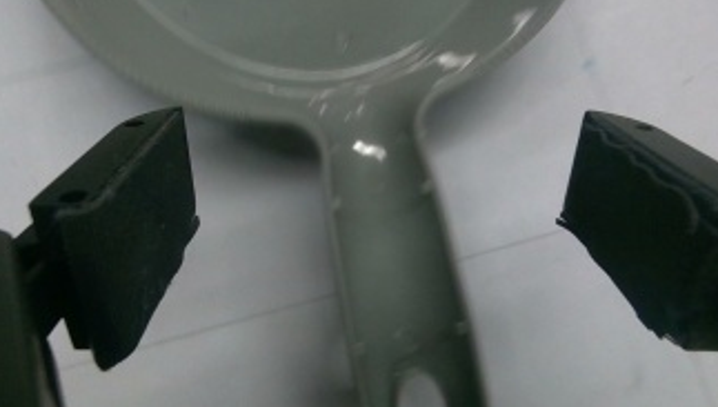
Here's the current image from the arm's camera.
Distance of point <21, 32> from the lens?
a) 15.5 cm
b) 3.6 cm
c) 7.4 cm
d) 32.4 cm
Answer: a
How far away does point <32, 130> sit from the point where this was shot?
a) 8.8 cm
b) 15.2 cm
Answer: b
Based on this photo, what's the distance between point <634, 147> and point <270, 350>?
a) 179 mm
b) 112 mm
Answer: b
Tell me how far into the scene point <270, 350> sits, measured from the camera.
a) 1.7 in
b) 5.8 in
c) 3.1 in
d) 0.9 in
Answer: b
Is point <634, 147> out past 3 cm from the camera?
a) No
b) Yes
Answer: b
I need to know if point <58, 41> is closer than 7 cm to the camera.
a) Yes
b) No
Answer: b
